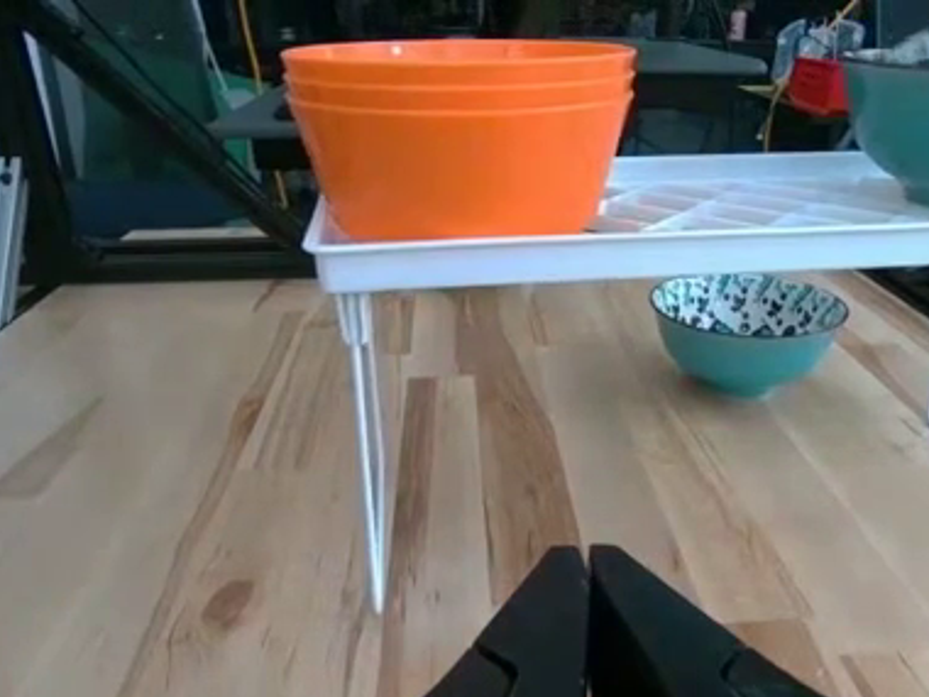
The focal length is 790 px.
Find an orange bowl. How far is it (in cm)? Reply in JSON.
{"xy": [438, 172], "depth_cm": 25.5}
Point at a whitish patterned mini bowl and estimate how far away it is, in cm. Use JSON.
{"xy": [727, 343], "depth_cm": 46.0}
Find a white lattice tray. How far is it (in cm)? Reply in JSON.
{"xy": [700, 211], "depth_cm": 32.8}
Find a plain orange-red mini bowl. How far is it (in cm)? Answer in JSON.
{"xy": [526, 96], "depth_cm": 25.0}
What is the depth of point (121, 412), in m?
0.488
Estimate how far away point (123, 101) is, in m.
0.644
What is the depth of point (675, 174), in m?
0.383
